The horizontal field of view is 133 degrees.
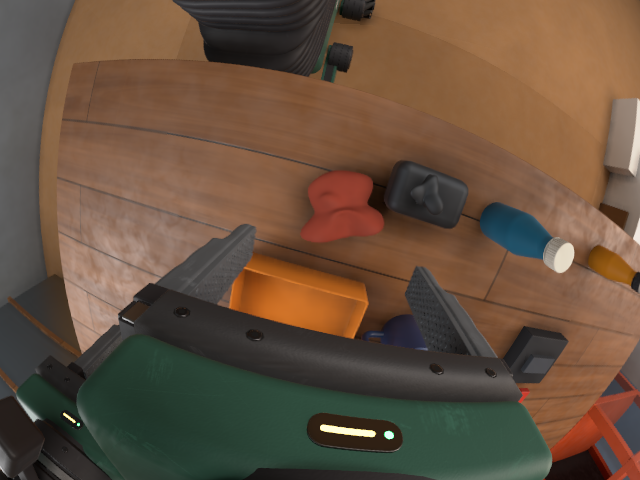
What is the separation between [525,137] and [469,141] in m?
0.987

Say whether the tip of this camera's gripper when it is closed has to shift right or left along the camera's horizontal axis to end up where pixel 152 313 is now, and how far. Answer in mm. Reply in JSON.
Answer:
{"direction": "left", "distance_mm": 53}

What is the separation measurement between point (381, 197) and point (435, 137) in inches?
4.41

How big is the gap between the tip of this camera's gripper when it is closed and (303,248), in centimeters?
20.6

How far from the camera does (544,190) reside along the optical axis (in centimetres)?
33.6

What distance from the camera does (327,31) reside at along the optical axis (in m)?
0.616

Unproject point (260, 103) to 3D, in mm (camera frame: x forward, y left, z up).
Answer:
(329, 79, 181)

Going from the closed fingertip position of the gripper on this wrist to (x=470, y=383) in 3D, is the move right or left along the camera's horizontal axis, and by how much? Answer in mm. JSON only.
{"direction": "right", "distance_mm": 33}

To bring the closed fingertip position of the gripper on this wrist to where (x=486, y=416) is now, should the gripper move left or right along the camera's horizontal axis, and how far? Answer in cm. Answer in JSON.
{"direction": "right", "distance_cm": 3.1}

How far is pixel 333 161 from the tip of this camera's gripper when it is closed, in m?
0.202

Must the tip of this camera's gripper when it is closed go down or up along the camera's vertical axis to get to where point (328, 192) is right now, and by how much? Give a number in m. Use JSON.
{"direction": "up", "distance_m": 0.073}

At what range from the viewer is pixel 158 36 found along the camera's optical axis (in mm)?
880

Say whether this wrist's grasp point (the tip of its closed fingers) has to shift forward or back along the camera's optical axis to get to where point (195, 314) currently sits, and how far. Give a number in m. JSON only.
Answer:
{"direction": "back", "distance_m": 0.119}

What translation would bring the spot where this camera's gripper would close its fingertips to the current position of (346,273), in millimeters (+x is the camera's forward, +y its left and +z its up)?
(212, -29, -33)

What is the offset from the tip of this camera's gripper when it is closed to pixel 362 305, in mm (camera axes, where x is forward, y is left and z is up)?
(181, -49, -74)

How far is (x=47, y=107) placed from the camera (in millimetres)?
974

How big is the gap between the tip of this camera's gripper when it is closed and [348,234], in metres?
0.161

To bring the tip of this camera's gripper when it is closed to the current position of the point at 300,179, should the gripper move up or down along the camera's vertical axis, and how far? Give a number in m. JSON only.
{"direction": "up", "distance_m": 0.095}

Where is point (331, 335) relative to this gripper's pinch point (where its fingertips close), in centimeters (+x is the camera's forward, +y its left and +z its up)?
(-11.2, 0.6, -1.1)

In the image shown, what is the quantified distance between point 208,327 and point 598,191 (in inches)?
72.51
